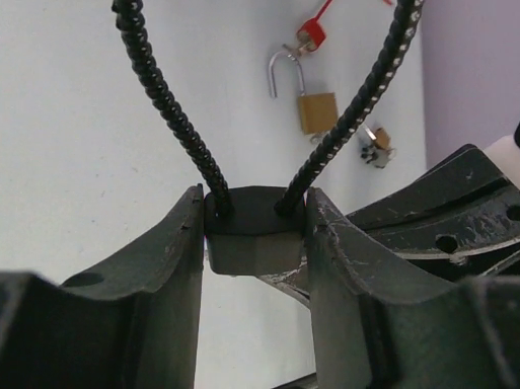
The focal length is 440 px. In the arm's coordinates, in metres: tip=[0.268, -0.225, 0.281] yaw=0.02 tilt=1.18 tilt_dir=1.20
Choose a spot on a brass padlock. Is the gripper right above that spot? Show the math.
Brass padlock: pixel (316, 110)
Spot straight below the gripper: (260, 202)
Error right in the picture ≈ 0.323 m
Error up in the picture ≈ 0.128 m
Picture right, in the arm's axes = (cos(yaw), sin(yaw)) = (cos(0.02), sin(0.02)) = (1.000, 0.020)
Picture up, in the arm's axes = (-sin(yaw), cos(yaw)) = (-0.020, 1.000)
Move = error right × picture right + error up × picture up = 0.323 × (1.000, 0.020) + 0.128 × (-0.020, 1.000) = (0.320, 0.134) m
New position = tip + move = (0.268, -0.225) + (0.320, 0.134) = (0.588, -0.091) m
Distance to move = √(0.320² + 0.134²) = 0.347 m
Lined up (within 0.02 m)? 0.347 ≥ 0.02, so no
